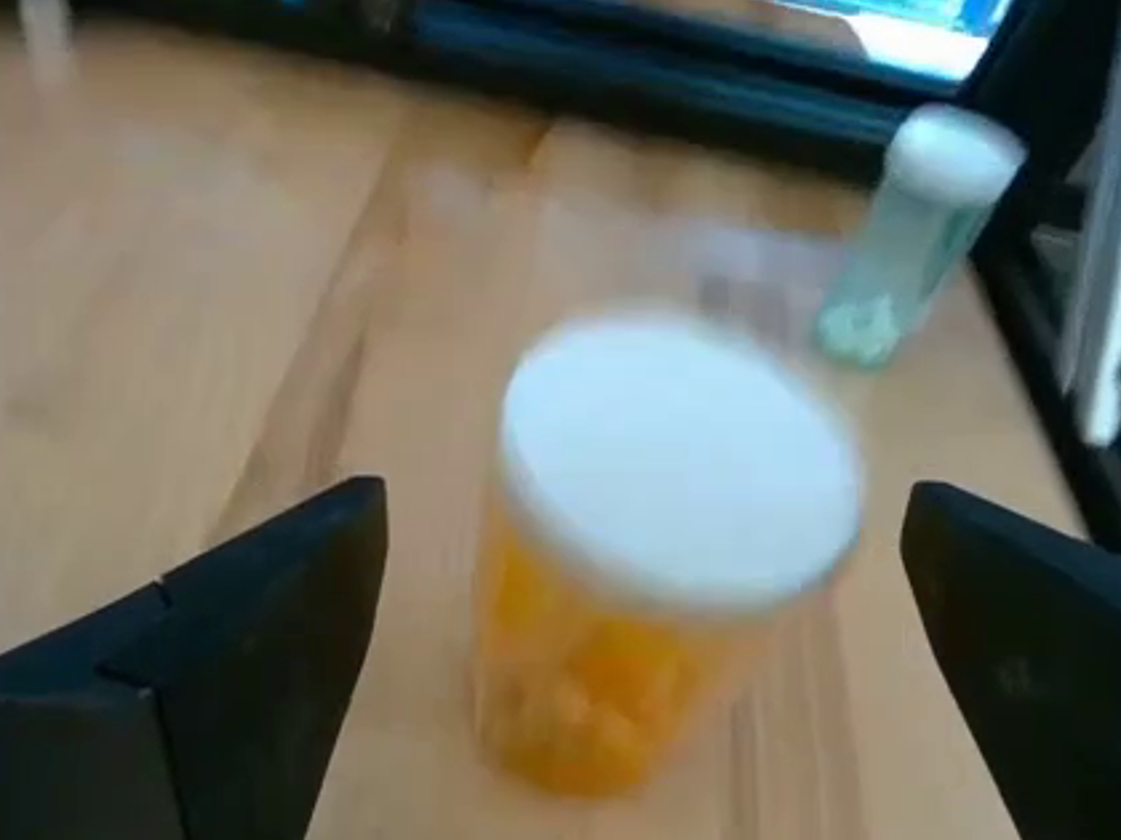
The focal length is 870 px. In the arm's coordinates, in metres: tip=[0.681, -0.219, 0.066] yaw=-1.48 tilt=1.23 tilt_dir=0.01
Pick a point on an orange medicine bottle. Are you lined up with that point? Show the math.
Orange medicine bottle: at (647, 566)
Where the gripper would land, going straight down: (648, 525)
Error right in the picture ≈ -0.004 m
Error up in the picture ≈ -0.014 m
Picture right, in the arm's axes = (cos(yaw), sin(yaw)) = (cos(-1.48), sin(-1.48)) = (0.091, -0.996)
Picture up, in the arm's axes = (-sin(yaw), cos(yaw)) = (0.996, 0.091)
Move = error right × picture right + error up × picture up = -0.004 × (0.091, -0.996) + (-0.014) × (0.996, 0.091) = (-0.014, 0.003) m
New position = tip + move = (0.681, -0.219) + (-0.014, 0.003) = (0.667, -0.216) m
Distance to move = √((-0.014)² + 0.003²) = 0.014 m
Lined up (within 0.02 m)? 0.014 < 0.02, so yes
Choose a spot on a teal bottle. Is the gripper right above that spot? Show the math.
Teal bottle: at (911, 236)
Where the gripper would land, going straight down: (648, 525)
Error right in the picture ≈ 0.072 m
Error up in the picture ≈ 0.105 m
Picture right, in the arm's axes = (cos(yaw), sin(yaw)) = (cos(-1.48), sin(-1.48)) = (0.091, -0.996)
Picture up, in the arm's axes = (-sin(yaw), cos(yaw)) = (0.996, 0.091)
Move = error right × picture right + error up × picture up = 0.072 × (0.091, -0.996) + 0.105 × (0.996, 0.091) = (0.111, -0.062) m
New position = tip + move = (0.681, -0.219) + (0.111, -0.062) = (0.792, -0.281) m
Distance to move = √(0.111² + (-0.062)²) = 0.127 m
Lined up (within 0.02 m)? 0.127 ≥ 0.02, so no
